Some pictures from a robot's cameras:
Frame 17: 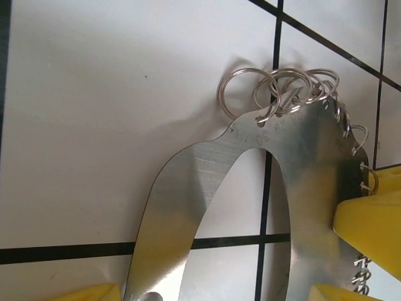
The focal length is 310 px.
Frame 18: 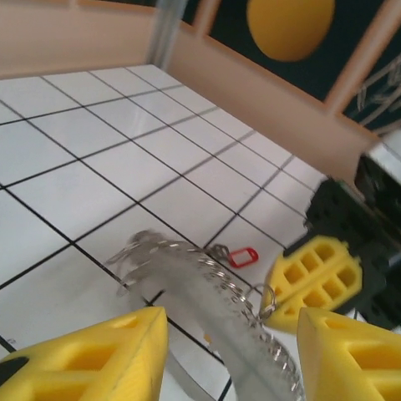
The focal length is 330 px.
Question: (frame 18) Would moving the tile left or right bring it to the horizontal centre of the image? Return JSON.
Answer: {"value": "right"}

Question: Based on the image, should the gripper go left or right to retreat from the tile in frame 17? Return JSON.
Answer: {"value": "right"}

